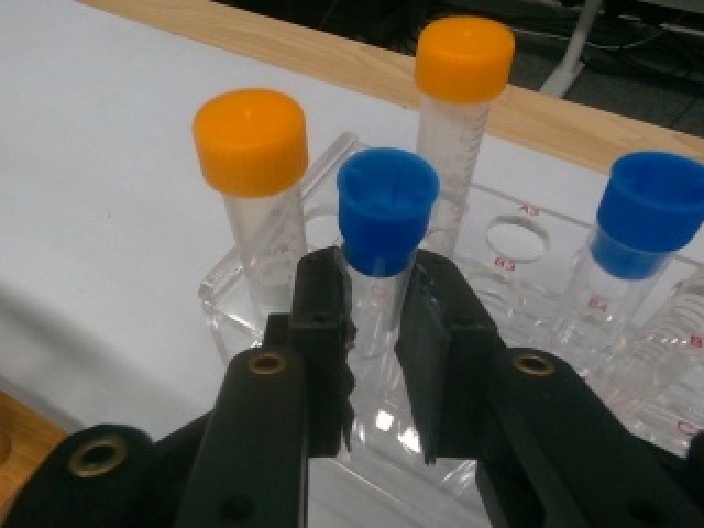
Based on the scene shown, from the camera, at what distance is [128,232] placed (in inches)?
9.08

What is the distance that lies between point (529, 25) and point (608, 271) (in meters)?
1.893

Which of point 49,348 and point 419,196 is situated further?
point 49,348

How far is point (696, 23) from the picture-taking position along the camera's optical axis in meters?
1.632

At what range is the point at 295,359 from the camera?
0.070 metres

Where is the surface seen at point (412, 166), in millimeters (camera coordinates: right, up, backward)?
(9, 14, -70)

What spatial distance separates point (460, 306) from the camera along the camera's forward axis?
8.1 centimetres

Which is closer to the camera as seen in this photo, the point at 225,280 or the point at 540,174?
the point at 225,280

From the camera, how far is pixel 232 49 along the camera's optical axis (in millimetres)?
389

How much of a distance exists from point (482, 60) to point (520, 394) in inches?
2.82

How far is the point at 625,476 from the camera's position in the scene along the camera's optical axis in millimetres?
51

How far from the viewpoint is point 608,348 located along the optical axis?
97 millimetres

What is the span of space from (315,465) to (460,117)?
12.1cm

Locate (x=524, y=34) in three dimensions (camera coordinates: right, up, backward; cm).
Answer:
(59.2, 79.2, -167.3)

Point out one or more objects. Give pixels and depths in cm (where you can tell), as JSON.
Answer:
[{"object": "clear plastic rack", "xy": [227, 295]}, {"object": "blue-capped tube", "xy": [388, 207], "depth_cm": 6.9}]

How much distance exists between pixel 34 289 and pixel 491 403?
0.213 metres

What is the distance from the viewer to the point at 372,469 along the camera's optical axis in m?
0.163

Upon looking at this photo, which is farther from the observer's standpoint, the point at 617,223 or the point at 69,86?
the point at 69,86
